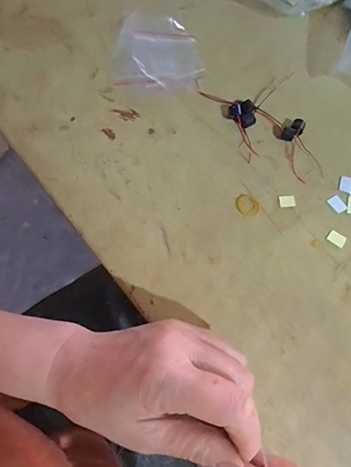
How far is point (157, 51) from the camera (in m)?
0.347
